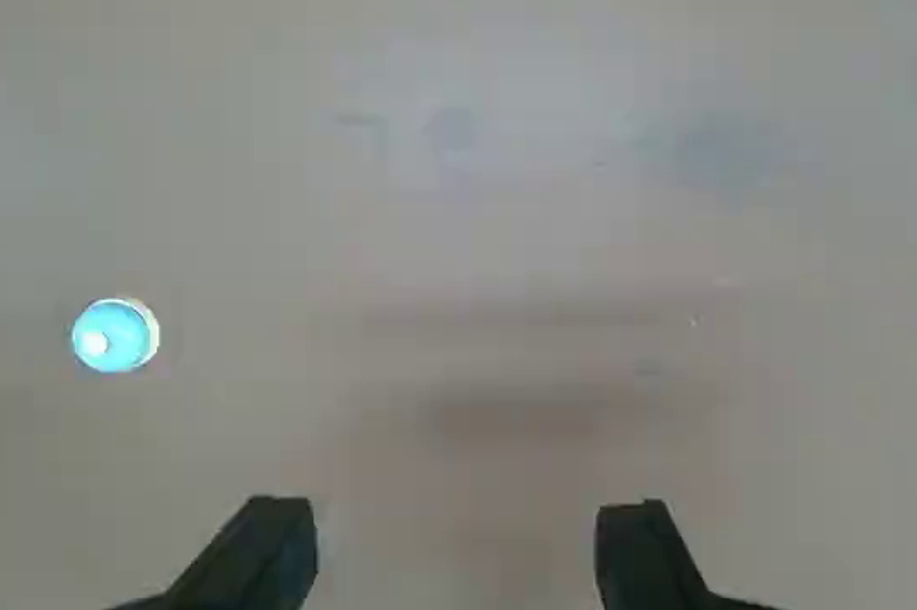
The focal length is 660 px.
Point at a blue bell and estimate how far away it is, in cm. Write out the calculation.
Location: (116, 331)
Opposite edges: (115, 299), (115, 372)
Size in the image = 372 - 299 = 73 px
Actual size ~ 6.1 cm
Depth = focal length * actual size / size in the image = 660 * 6.1 / 73 = 55.2 cm
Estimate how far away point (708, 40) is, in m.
0.526
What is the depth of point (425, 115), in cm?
53.5
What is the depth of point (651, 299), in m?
0.562
